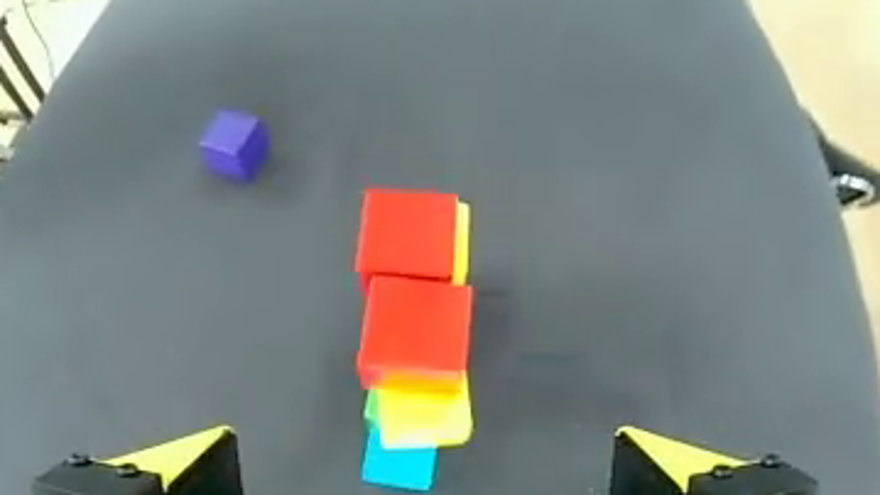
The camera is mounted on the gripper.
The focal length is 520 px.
- Can you estimate how wide the red cube at 415,319 actually is? In centimetres, please.
- 3.1 centimeters.
- From where this photo was taken, how far away is the red cube at 415,319? In centimetres, please.
- 15.1 centimeters.
- For the log: distance between the red cube at 415,319 and the small purple cube at 236,143? In centimetres, please.
- 19.9 centimeters.
